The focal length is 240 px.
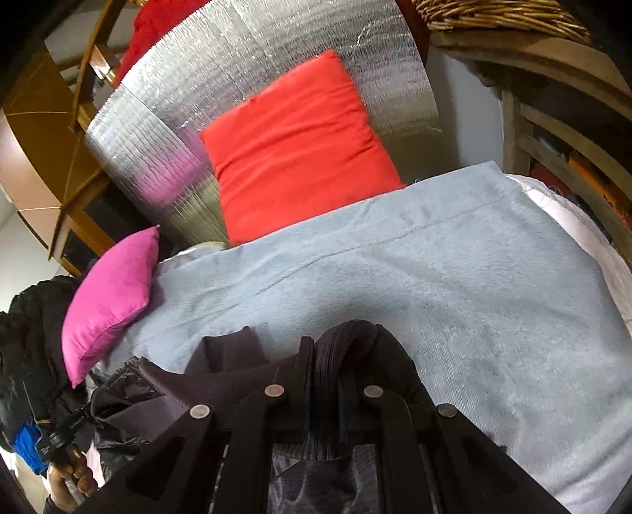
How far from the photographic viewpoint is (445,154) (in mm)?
542

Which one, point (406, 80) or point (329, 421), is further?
point (406, 80)

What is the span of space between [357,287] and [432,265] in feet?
0.307

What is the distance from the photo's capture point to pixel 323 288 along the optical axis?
0.312 m

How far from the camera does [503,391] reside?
0.144m

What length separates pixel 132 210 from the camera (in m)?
0.675

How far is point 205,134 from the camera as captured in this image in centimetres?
49.8

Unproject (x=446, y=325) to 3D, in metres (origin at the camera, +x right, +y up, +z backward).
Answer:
(0.125, -0.046, -0.212)

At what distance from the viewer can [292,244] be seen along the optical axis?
0.384 m

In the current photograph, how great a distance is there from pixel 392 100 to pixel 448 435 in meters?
0.626

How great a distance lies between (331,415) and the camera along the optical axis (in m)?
0.085

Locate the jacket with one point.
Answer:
[166,388]

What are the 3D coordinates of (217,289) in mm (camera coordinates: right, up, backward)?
(-184, -19, -408)

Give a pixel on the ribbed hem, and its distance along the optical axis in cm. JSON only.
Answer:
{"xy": [356, 336], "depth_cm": 11.0}

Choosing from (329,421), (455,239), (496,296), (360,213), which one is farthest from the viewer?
(360,213)

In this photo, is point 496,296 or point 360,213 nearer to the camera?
point 496,296

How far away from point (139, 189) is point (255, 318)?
0.709 meters

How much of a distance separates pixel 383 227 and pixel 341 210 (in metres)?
0.087

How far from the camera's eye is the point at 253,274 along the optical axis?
1.304 ft
